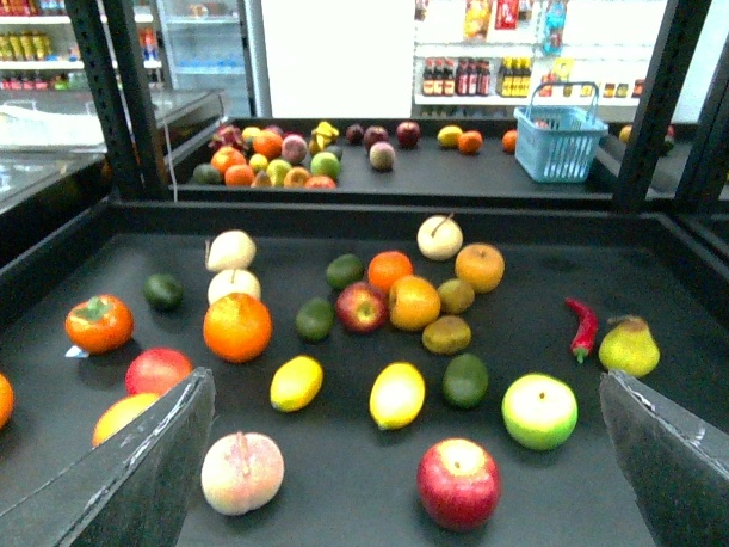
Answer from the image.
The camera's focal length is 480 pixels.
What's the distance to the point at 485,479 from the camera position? Approx. 45.6 centimeters
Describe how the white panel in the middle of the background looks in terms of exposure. overexposed, plain bright white
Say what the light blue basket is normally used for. carrying shopping items
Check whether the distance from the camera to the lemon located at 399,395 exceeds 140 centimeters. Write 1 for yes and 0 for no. 0
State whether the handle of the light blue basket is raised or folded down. raised
